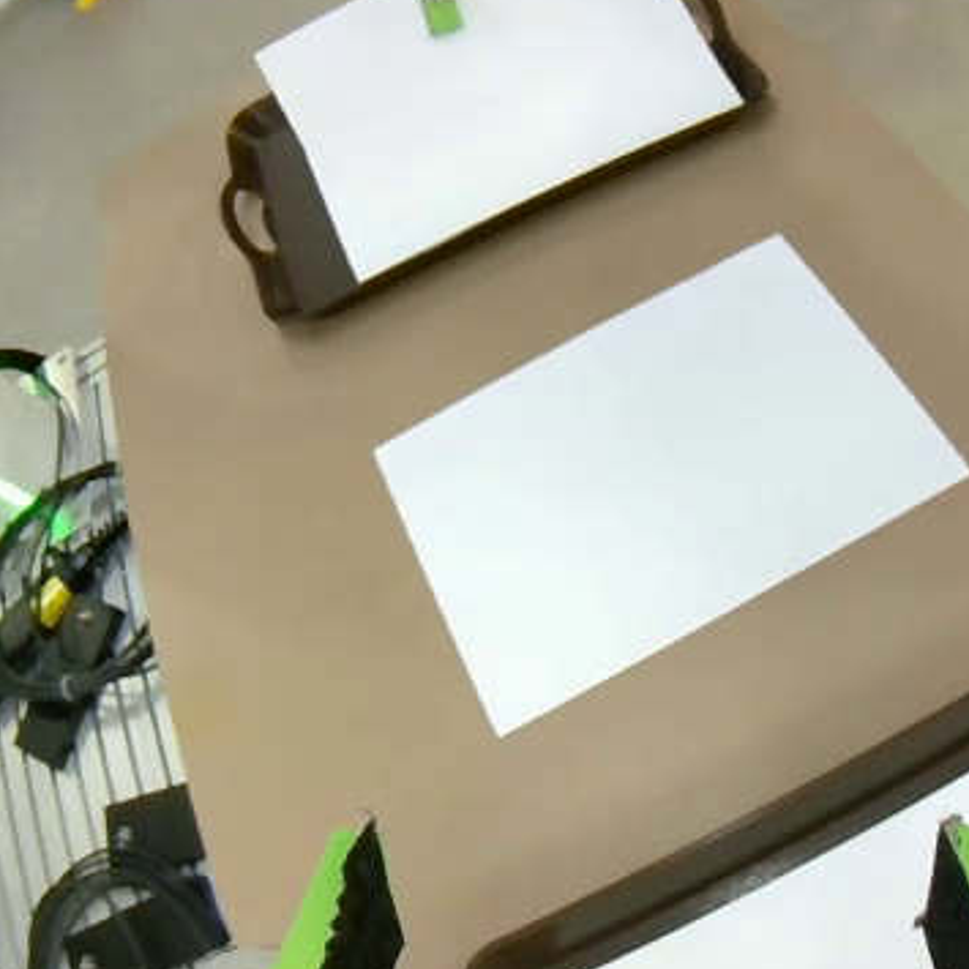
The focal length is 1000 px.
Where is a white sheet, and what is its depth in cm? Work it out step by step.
Location: (711, 443)
Opposite edges: (434, 594), (874, 352)
Size in pixels = √((874 − 434)² + (594 − 352)²) = 502 px
True size ≈ 25.7 cm
Distance from the camera = focal length × true size / size in pixels = 1000 × 25.7 / 502 = 51.2 cm
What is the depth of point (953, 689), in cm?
41.9
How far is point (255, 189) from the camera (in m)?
0.647
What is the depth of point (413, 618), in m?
0.499
